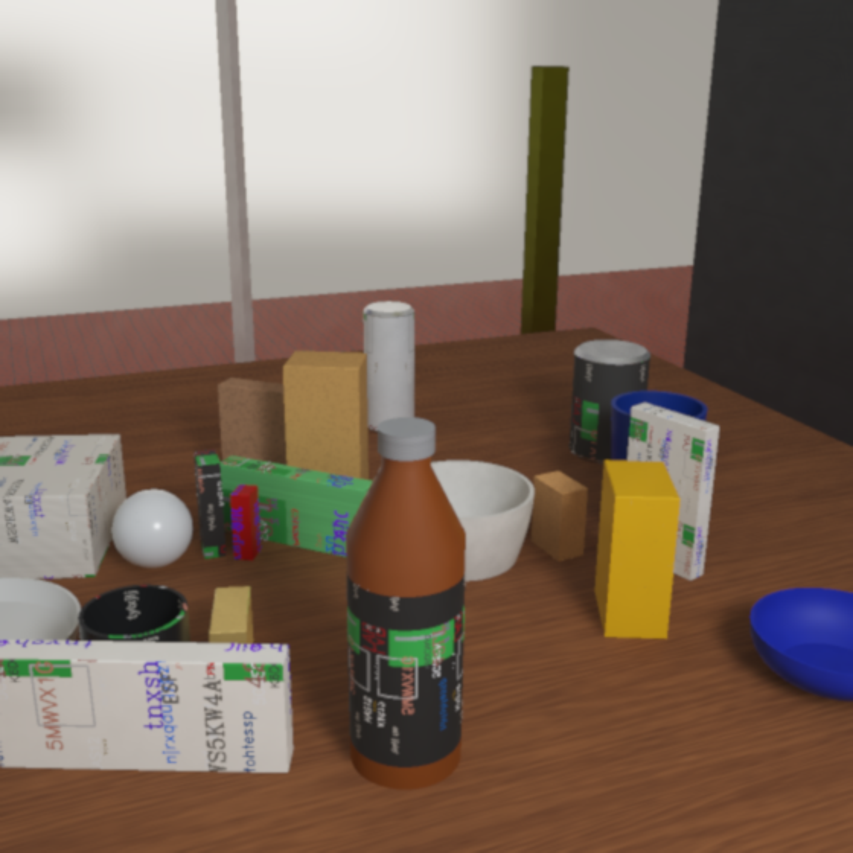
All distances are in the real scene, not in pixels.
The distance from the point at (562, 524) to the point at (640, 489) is 133 mm.
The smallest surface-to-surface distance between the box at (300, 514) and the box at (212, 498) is 16 mm.
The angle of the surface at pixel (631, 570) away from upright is 0°.
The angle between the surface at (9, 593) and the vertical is 18°.
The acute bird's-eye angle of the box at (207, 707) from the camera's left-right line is 1°.
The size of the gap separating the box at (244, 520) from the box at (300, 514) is 16 mm.
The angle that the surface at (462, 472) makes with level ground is 85°.
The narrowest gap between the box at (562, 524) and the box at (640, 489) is 53 mm.
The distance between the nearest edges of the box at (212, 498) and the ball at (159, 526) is 8 mm.
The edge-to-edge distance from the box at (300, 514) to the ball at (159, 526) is 42 mm.
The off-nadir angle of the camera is 70°.
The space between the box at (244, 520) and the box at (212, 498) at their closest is 8 mm.
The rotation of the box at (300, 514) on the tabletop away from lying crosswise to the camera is 23°.
